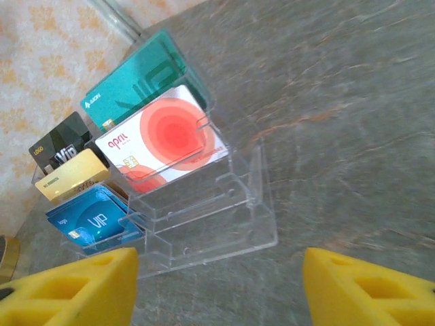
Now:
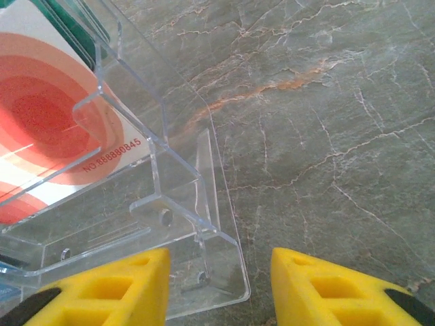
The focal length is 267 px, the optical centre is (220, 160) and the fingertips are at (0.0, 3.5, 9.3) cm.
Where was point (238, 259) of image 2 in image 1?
[271, 220]
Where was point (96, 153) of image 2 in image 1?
[199, 153]
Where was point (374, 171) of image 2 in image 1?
[363, 170]
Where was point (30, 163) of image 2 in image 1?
[164, 157]
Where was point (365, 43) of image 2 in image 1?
[367, 92]
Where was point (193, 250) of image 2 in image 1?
[245, 213]
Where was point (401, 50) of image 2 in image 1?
[388, 97]
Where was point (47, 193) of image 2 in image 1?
[168, 175]
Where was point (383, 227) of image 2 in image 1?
[364, 202]
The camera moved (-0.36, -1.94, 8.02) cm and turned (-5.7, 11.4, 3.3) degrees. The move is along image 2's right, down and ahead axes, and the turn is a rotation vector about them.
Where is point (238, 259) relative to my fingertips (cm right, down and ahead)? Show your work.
In image 1: (271, 220)
Lens distortion: small
With the camera's turn undone = (271, 220) rotated by (5.7, -11.4, -3.3) degrees = (219, 190)
Parallax in y = 190 - 259 = -69 px
Pixels from centre = 190 - 160 = 30 px
Depth = (focal length * move down - pixels from centre * move ahead) / parallax = (267 * (-1.94) - 30 * 8.02) / (-69) = (-517.98 - 240.6) / (-69) = -758.58 / (-69) = 11.0 cm
Right of the camera = (x - centre x) * depth / focal length = (238 - 220) * 11.0 / 267 = 0.7 cm
Down from the camera = (y - centre y) * depth / focal length = (259 - 160) * 11.0 / 267 = 4.1 cm
From the fingertips = (right, down, depth) - fingertips = (0.7, 4.1, 11.0) - (0.0, 3.5, 9.3) = (0.7, 0.6, 1.7) cm
Between the fingers? maybe
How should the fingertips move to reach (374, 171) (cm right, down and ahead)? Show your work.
In image 1: (363, 170)
Lens distortion: small
With the camera's turn undone = (363, 170) rotated by (5.7, -11.4, -3.3) degrees = (300, 137)
Parallax in x = 300 - 374 = -74 px
Pixels from centre = 300 - 220 = 80 px
Depth = (focal length * move right - pixels from centre * move ahead) / parallax = (267 * (-0.36) - 80 * 8.02) / (-74) = (-96.12 - 641.6) / (-74) = -737.72 / (-74) = 10.0 cm
Right of the camera = (x - centre x) * depth / focal length = (374 - 220) * 10.0 / 267 = 5.8 cm
Down from the camera = (y - centre y) * depth / focal length = (171 - 160) * 10.0 / 267 = 0.4 cm
From the fingertips = (right, down, depth) - fingertips = (5.8, 0.4, 10.0) - (0.0, 3.5, 9.3) = (5.8, -3.1, 0.7) cm
Between the fingers? no
